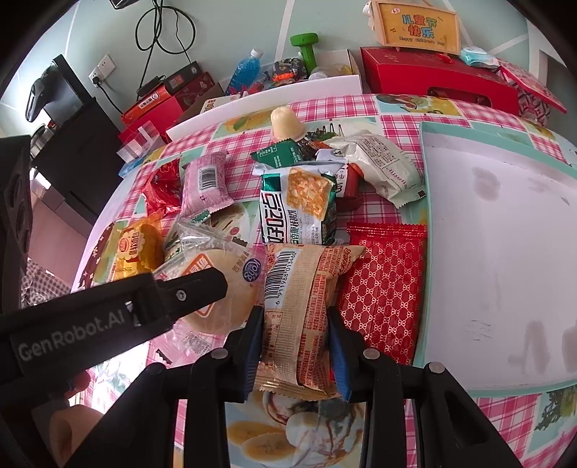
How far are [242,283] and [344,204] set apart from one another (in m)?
0.097

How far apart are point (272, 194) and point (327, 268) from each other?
64mm

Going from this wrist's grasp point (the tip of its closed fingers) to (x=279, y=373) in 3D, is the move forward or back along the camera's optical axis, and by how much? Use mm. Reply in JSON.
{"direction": "back", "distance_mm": 33}

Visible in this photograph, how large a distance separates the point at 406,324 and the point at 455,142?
0.652 ft

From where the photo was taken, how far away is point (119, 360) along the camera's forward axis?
0.173m

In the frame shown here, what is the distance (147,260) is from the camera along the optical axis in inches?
7.11

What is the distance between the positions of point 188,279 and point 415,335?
0.426ft

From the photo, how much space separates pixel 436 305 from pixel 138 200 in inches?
16.47

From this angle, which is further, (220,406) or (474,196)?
(474,196)

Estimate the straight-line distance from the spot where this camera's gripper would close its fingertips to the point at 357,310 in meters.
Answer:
0.039

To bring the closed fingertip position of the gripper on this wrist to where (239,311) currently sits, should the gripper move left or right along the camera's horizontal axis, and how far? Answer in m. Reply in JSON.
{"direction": "left", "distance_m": 0.034}

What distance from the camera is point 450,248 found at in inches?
5.24

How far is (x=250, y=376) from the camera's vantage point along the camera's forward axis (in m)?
0.077

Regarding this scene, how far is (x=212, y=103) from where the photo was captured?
43.0 cm

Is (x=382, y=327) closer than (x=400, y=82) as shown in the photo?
Yes

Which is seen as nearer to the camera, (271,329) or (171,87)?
(271,329)

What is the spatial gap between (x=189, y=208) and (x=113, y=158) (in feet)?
1.940

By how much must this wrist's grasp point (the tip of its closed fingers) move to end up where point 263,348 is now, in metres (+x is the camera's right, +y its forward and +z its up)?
(-0.015, -0.028, -0.010)

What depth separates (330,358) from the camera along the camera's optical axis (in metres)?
0.099

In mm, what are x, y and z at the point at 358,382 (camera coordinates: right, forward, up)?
(24, 67, -46)

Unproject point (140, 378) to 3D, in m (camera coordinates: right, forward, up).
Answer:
(-0.054, 0.056, -0.044)

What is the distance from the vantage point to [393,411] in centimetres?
4.8

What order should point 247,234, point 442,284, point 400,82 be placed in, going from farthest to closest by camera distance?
1. point 400,82
2. point 247,234
3. point 442,284

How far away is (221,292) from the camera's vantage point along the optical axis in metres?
0.114

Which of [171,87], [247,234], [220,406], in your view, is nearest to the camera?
[220,406]

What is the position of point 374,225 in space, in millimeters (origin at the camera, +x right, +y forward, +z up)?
(60, 155, 21)

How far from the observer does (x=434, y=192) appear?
158 mm
